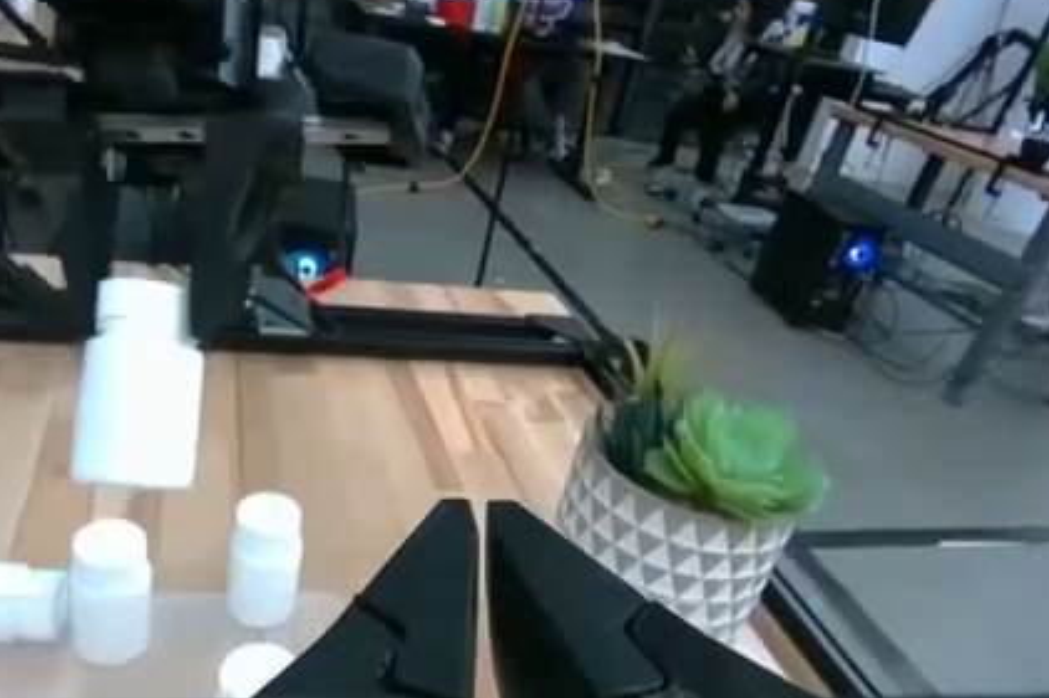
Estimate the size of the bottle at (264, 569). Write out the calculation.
True size: about 8.1 cm
Edges: (258, 628), (272, 492)
Size in pixels = sqrt((272 - 258)^2 + (628 - 492)^2) = 137 px
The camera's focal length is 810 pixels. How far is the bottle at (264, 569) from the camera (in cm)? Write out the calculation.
Distance from the camera = focal length * true size / size in pixels = 810 * 8.1 / 137 = 47.9 cm
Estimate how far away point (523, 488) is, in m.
0.641
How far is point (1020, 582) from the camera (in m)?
2.184
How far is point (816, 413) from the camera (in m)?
2.841
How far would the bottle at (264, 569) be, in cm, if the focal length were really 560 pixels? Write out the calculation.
Distance from the camera = focal length * true size / size in pixels = 560 * 8.1 / 137 = 33.1 cm
